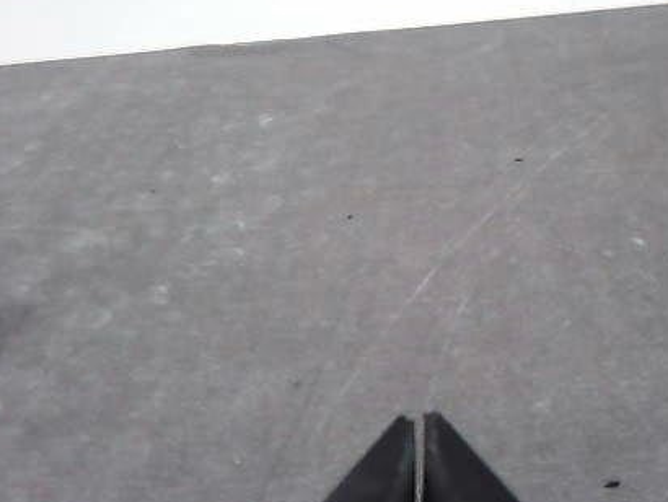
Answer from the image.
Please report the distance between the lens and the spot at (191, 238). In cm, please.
41.5

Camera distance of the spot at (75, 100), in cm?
63.0

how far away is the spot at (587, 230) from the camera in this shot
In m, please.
0.365

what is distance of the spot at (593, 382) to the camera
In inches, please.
10.9

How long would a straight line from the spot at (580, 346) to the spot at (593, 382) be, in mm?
21

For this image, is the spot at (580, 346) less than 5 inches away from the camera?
no

